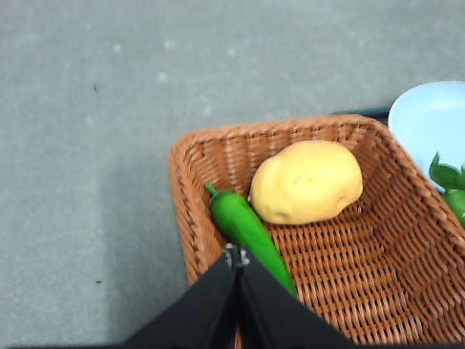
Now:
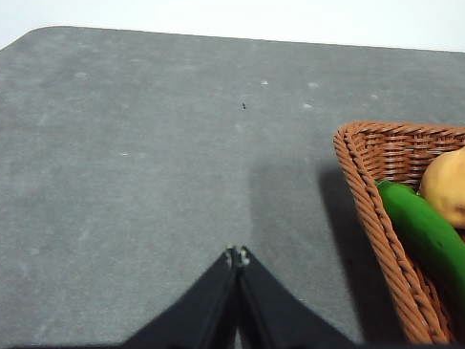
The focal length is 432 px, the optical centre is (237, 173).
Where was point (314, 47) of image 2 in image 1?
out of view
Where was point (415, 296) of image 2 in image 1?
hidden
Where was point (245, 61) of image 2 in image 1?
[96, 18]
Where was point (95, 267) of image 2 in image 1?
out of view
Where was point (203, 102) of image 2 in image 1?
[50, 90]
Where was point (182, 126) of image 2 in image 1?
[28, 130]
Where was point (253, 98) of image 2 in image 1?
[105, 75]
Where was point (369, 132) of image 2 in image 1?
[205, 141]
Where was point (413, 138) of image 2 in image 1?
[246, 138]
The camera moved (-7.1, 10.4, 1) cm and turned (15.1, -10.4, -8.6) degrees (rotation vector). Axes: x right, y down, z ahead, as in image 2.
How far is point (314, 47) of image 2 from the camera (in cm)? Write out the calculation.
Same point in image 1: out of view, so can't triangulate
Depth by eye ≈ 74.6 cm
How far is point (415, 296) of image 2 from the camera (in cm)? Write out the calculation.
Same point in image 1: hidden, so can't triangulate
Depth by eye ≈ 21.4 cm
